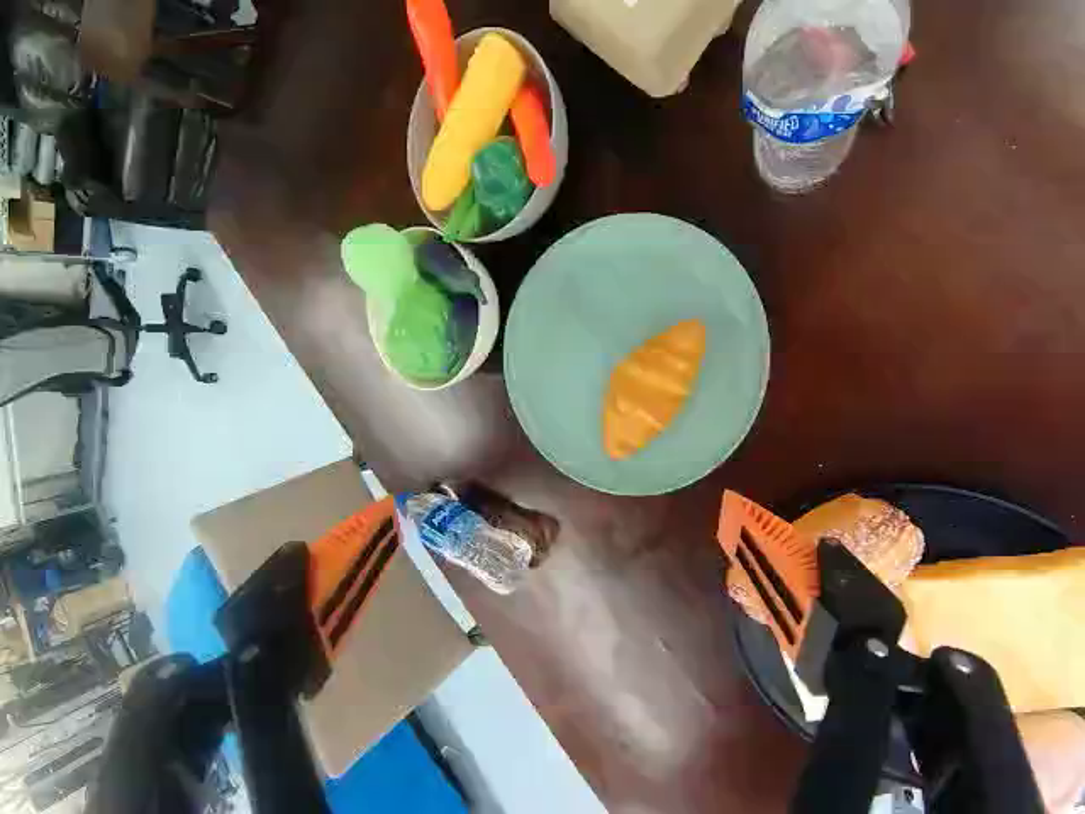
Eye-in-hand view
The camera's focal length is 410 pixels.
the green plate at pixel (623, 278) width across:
25.2 cm.
